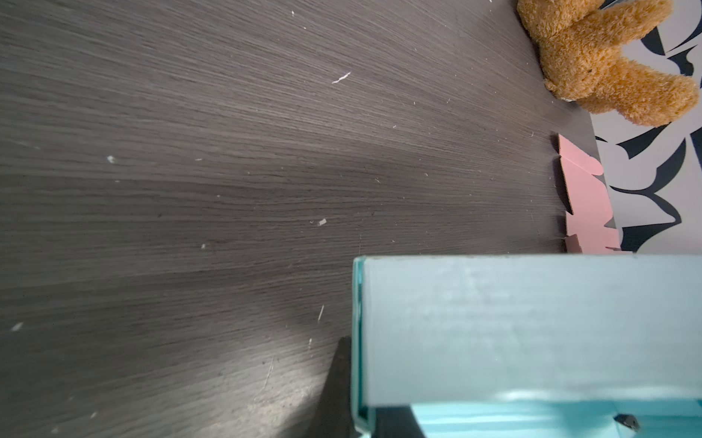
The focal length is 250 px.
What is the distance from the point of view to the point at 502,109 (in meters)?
0.34

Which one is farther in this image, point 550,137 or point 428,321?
point 550,137

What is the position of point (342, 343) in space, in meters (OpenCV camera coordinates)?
(-0.005, 0.079, 0.175)

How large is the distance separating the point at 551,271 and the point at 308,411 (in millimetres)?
153

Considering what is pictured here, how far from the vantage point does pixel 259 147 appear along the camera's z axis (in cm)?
16.5

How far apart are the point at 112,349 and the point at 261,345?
0.214ft

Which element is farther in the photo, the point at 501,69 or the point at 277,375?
the point at 501,69

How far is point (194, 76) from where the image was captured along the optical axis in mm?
152

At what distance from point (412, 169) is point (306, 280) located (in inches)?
5.36

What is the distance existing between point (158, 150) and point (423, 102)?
22.9 centimetres

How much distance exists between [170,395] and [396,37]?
12.31 inches

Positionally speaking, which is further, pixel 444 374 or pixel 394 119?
pixel 394 119

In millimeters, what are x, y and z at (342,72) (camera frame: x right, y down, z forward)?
(-6, -116, 209)

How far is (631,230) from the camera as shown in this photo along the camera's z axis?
21.59 inches

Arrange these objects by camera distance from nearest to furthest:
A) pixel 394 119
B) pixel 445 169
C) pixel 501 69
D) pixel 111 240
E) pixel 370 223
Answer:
pixel 111 240 < pixel 370 223 < pixel 394 119 < pixel 445 169 < pixel 501 69

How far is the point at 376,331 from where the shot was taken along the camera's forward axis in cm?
7.0

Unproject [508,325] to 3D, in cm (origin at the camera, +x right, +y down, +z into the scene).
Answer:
(4.4, 2.8, 6.9)

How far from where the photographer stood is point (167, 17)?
0.15m

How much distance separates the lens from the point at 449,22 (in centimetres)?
30.5

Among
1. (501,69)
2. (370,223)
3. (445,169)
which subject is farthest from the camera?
(501,69)

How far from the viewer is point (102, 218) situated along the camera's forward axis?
0.407 ft

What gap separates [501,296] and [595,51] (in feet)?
1.71

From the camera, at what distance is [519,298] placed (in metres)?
0.07
